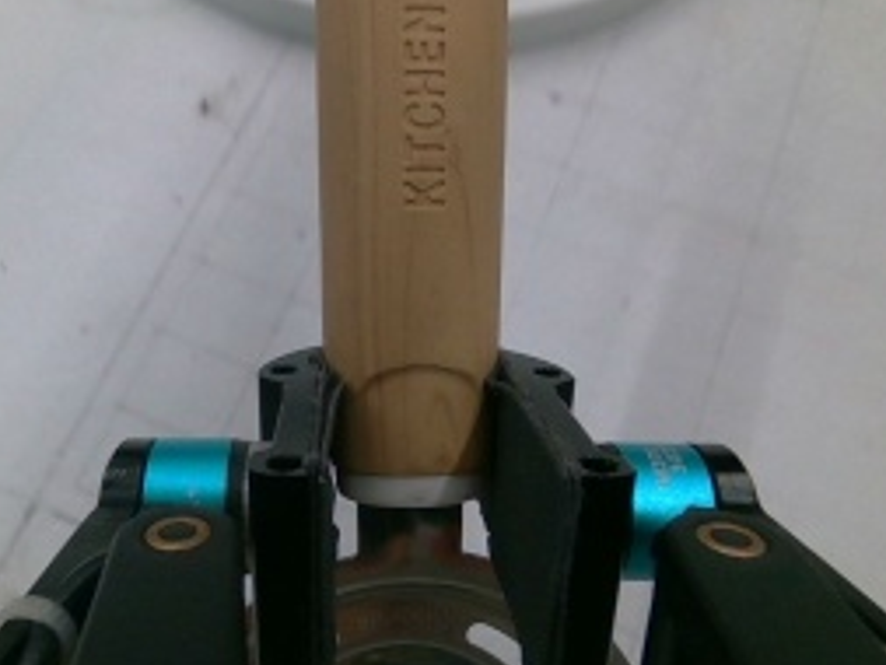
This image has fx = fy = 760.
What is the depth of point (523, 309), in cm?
17.5
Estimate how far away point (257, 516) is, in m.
0.075
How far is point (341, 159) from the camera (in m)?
0.093
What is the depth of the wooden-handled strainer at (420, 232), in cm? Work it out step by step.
Real span ≈ 2.2 cm
Opposite edges: (323, 232), (499, 232)
Span in pixels = 499 - 323 = 176 px
Distance = focal length * real span / span in pixels = 760 * 2.2 / 176 = 9.5 cm
